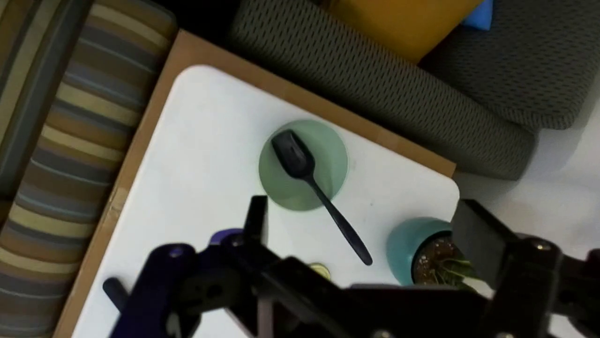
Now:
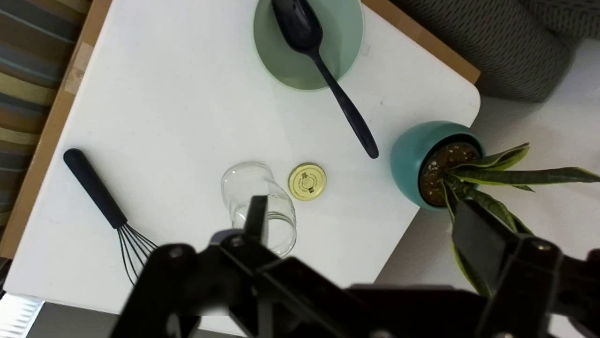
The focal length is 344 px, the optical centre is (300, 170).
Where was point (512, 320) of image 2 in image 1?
on the gripper
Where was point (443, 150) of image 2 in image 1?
[430, 245]
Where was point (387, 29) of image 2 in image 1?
[369, 145]
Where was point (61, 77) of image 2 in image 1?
[100, 214]
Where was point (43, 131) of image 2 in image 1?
[84, 260]
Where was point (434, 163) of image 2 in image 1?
[424, 257]
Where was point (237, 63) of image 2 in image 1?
[246, 189]
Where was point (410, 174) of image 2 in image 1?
[404, 267]
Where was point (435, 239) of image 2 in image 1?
hidden
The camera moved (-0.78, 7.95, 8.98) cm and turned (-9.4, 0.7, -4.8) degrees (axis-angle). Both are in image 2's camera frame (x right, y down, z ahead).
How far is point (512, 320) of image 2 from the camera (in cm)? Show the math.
Same point in image 1: it moves with the camera, so can't triangulate
Depth by eye ~ 7.4 cm
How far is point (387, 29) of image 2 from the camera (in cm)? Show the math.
Same point in image 1: (369, 145)
Lens distortion: small
With the camera's turn undone = (369, 145) rotated by (9.4, -0.7, 4.8) degrees = (371, 93)
Shift in y = 93 - 29 = 64 px
Pixels from centre = 93 - 170 = -77 px
Depth = (focal length * move down - pixels from centre * move ahead) / shift = (344 * 7.95 - (-77) * 8.98) / 64 = (2734.8 - (-691.46)) / 64 = 3426.26 / 64 = 53.5 cm
